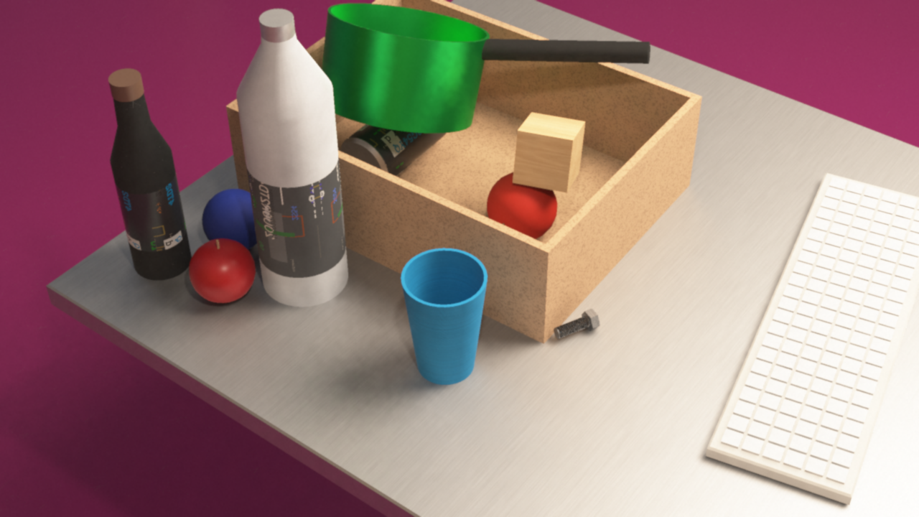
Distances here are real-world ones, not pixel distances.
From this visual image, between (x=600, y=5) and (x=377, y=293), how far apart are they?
67.24 inches

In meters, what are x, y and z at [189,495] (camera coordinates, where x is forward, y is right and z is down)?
(1.946, -0.390, 0.343)

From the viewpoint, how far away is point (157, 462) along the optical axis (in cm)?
199.2

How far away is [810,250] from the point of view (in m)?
1.39

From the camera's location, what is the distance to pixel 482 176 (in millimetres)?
1505

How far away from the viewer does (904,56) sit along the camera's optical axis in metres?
2.77

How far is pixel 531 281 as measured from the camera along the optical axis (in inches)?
50.07

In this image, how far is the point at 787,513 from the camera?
1162 millimetres

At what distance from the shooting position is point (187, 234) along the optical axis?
138.7 cm

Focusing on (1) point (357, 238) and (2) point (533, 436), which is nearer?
(2) point (533, 436)

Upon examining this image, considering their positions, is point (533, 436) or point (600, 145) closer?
point (533, 436)

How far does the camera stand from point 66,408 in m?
2.07

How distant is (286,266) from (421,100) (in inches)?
8.42

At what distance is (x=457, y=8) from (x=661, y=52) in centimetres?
29.6

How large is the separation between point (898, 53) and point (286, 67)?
1930 millimetres

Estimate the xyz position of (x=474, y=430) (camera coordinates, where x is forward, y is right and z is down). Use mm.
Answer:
(1234, 14, 158)

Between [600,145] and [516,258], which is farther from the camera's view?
[600,145]

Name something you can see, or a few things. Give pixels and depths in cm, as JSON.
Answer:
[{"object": "ball", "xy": [230, 217], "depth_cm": 137.0}, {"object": "keyboard", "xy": [826, 342], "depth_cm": 129.4}]
